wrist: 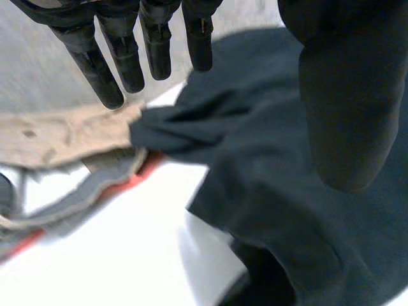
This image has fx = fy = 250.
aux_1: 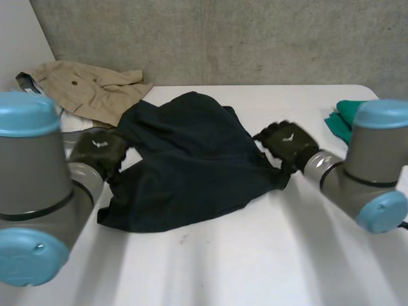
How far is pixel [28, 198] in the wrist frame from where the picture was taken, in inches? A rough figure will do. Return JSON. {"answer_in": 15}
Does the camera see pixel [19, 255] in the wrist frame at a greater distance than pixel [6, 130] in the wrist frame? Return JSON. {"answer": false}
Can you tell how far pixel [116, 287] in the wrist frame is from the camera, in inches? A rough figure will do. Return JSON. {"answer_in": 10}
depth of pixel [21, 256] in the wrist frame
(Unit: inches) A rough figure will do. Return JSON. {"answer_in": 15}
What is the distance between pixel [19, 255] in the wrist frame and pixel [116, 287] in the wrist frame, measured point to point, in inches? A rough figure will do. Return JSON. {"answer_in": 10}
